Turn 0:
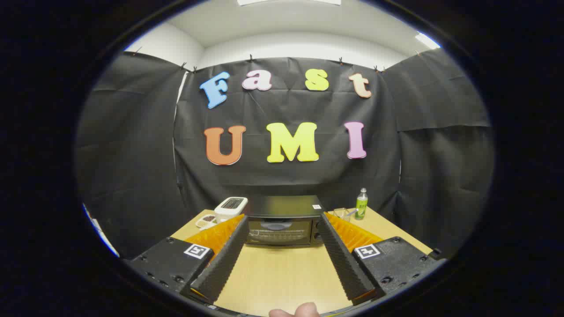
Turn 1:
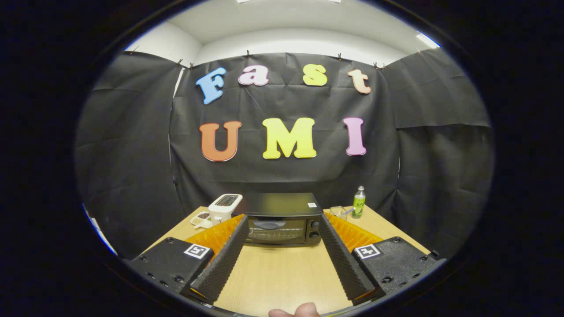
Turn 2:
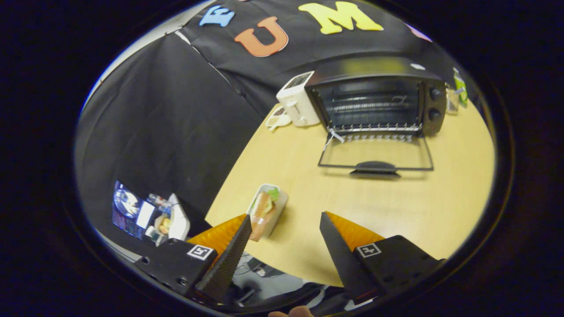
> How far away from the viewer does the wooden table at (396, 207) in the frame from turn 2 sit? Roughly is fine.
Looks like 19 cm.
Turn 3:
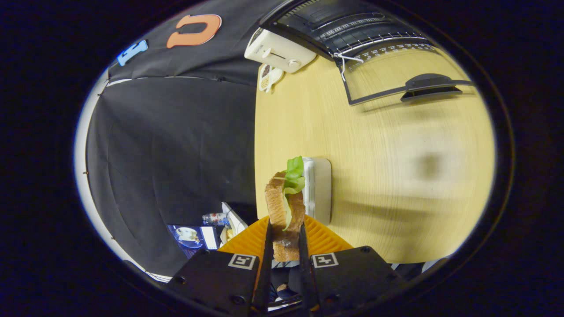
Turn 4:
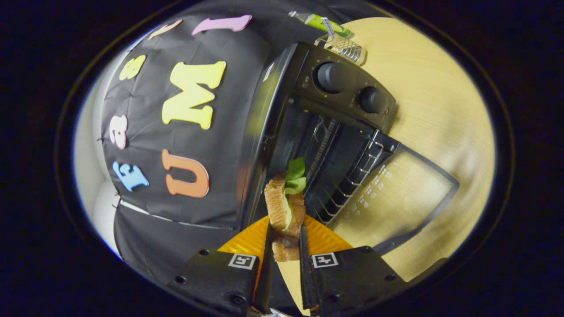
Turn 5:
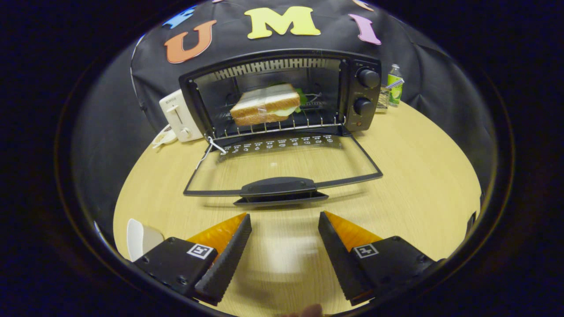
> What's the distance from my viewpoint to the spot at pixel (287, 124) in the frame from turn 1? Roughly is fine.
That's 88 cm.
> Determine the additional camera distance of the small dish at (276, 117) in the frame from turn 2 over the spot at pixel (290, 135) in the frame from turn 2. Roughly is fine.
8 cm farther.
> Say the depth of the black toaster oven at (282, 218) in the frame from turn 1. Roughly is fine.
The camera is 41 cm from the black toaster oven at (282, 218) in the frame from turn 1.
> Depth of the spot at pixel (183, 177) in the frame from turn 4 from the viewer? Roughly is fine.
Roughly 60 cm.
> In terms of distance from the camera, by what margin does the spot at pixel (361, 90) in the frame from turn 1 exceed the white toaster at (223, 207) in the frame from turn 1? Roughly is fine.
Close to 32 cm.
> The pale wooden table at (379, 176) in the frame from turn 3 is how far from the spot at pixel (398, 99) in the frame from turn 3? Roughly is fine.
Looks like 14 cm.
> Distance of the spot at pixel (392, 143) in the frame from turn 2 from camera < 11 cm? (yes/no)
No
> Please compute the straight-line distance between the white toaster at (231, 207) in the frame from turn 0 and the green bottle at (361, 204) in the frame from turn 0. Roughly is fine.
Around 60 cm, point to point.
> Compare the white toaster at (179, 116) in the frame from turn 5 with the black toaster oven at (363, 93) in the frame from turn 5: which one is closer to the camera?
The black toaster oven is closer to the camera.
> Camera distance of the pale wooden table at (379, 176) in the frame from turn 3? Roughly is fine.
About 17 cm.
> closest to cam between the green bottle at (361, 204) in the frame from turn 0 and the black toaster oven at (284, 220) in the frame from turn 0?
The black toaster oven.
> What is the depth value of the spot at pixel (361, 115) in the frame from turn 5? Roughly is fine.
Looks like 21 cm.
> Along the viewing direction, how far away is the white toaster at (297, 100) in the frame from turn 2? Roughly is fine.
About 37 cm from the camera.
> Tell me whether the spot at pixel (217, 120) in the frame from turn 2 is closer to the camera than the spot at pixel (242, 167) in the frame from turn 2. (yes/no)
No
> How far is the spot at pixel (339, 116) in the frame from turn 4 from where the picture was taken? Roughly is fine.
About 12 cm.
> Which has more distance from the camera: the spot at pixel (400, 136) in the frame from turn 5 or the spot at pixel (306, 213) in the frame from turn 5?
The spot at pixel (400, 136) in the frame from turn 5, I'd say.
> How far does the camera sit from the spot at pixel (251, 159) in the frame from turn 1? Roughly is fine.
The camera is 88 cm from the spot at pixel (251, 159) in the frame from turn 1.
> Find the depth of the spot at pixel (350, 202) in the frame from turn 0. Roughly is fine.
Its depth is about 91 cm.
